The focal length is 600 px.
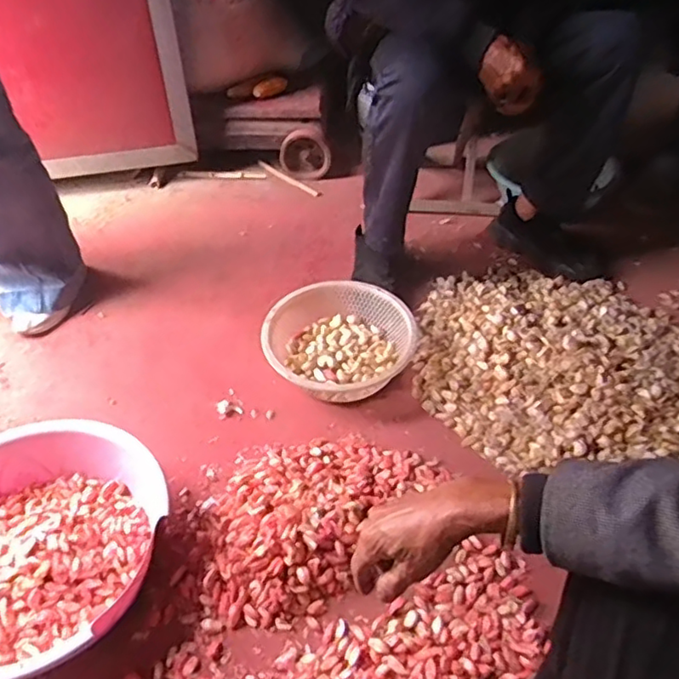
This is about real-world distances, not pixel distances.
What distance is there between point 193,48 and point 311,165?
0.404m

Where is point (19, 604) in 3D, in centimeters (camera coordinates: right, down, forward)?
(-41.0, 33.9, 76.6)

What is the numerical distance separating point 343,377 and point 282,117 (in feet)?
2.674

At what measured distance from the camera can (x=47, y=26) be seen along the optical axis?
1.328 metres

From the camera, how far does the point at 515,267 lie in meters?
1.362

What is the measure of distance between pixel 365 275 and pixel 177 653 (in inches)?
29.82

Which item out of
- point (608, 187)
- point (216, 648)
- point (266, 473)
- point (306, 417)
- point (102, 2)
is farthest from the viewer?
point (608, 187)

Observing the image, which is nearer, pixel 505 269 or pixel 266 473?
pixel 266 473

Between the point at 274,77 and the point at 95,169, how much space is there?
20.23 inches

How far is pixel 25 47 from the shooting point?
4.401 feet

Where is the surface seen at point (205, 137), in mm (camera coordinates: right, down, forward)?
(-356, -537, 1591)

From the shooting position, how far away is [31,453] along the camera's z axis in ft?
3.007

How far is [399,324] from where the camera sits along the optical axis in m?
1.190

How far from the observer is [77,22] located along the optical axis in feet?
4.400

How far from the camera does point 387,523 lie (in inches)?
20.16

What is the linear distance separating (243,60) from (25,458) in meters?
1.102

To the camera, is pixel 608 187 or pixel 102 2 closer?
pixel 102 2

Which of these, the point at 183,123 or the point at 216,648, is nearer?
the point at 216,648

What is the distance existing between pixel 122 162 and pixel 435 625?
1.307 metres

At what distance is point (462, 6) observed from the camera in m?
1.012

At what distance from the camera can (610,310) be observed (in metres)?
1.218

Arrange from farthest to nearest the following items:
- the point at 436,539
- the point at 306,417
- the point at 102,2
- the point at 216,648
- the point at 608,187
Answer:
the point at 608,187, the point at 102,2, the point at 306,417, the point at 216,648, the point at 436,539

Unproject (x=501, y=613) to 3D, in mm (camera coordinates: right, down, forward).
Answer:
(223, 377, 822)
